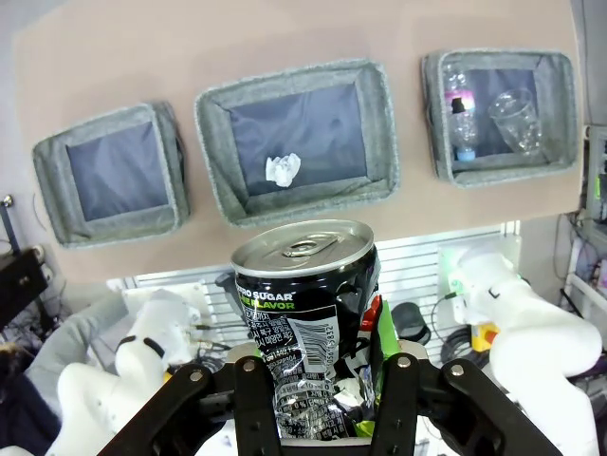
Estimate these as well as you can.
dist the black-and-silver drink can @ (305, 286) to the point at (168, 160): 47.7 centimeters.
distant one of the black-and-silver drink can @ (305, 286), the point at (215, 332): The point at (215, 332).
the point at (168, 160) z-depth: 50.7 centimeters.
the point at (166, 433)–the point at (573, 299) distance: 230.4 centimeters.
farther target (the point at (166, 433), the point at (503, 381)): The point at (503, 381).
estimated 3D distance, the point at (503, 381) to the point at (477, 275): 29.6 centimeters.
